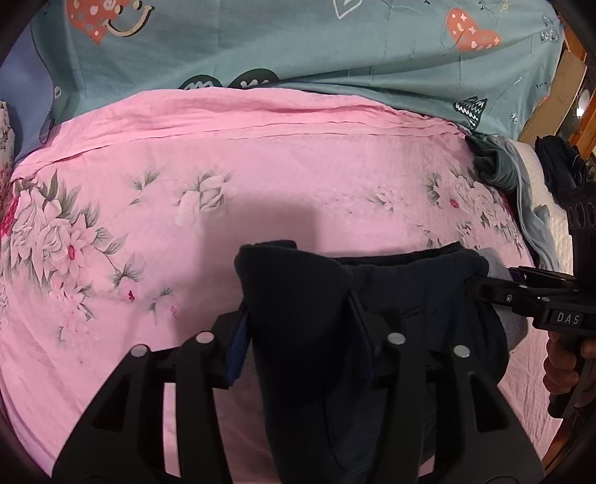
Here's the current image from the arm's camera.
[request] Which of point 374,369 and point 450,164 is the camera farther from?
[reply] Point 450,164 is more distant.
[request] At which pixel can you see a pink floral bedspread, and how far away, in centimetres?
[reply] 261,179, 21 cm
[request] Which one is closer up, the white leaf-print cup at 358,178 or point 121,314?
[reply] I can't see the white leaf-print cup here.
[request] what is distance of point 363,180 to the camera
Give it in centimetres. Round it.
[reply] Its depth is about 24 cm.
